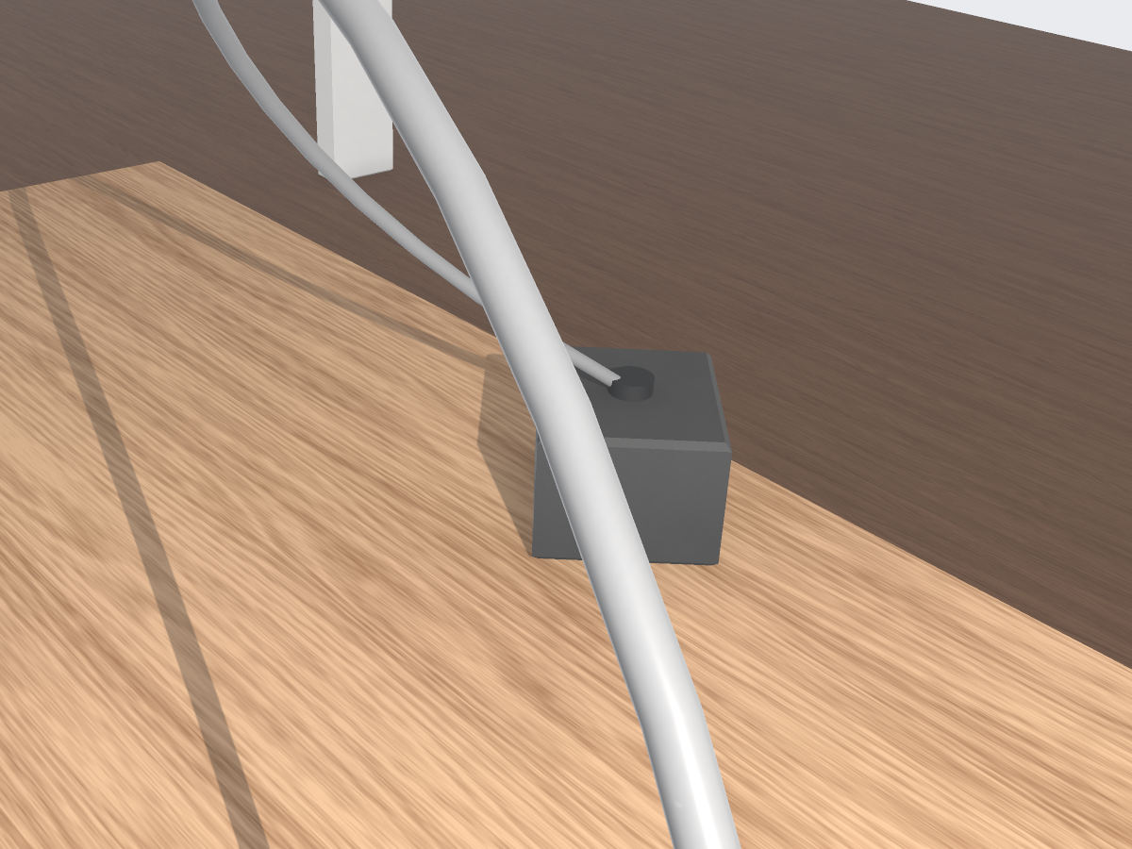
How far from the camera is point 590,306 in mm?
2467

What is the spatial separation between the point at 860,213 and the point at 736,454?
1.130 meters

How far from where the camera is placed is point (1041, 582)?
177.3 cm

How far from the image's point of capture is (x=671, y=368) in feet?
1.462

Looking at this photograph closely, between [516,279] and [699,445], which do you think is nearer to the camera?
[516,279]

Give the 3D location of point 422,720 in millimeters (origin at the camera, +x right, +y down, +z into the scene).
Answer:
(-36, 75, 356)

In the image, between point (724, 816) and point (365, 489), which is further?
point (365, 489)

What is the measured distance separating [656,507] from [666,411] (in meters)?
0.029

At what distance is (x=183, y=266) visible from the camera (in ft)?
1.993

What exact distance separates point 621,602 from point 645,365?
351 millimetres

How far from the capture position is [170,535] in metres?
0.424

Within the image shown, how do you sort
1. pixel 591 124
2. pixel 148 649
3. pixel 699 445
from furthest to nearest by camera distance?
pixel 591 124 > pixel 699 445 > pixel 148 649

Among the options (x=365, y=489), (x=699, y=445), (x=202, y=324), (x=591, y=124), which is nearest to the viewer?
(x=699, y=445)

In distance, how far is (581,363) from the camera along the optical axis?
41.9cm

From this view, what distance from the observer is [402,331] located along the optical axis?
56.0 cm

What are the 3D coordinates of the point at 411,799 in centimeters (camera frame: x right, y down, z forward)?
(-3.6, 8.8, 33.1)

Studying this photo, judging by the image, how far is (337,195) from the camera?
2.900 meters

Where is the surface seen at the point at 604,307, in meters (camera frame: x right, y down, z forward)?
(0.067, -0.206, 2.466)

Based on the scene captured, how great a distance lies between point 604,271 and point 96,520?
7.272 ft

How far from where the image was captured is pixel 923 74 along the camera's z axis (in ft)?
13.358

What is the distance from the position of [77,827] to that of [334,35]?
105.46 inches

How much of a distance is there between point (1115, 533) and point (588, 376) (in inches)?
64.20
